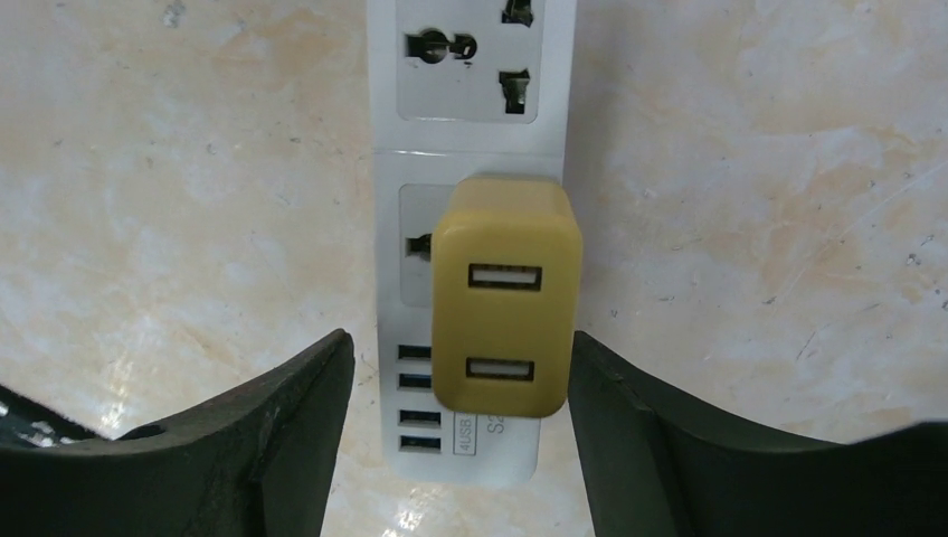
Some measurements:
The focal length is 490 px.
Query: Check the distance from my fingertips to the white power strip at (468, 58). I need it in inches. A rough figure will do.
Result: 3
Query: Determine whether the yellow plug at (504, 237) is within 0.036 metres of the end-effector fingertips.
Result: no
